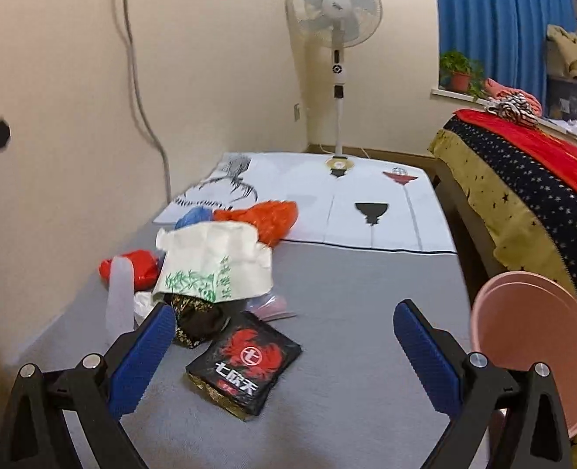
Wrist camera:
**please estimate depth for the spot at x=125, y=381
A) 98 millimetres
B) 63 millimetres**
B

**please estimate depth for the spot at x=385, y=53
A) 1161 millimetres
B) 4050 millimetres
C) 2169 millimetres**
A

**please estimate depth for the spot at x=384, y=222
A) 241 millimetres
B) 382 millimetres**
B

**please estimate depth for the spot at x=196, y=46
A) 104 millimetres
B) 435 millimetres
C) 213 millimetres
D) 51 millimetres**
B

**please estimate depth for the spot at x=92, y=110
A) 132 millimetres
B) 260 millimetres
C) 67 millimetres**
B

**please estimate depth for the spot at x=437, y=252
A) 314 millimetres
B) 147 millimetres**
A

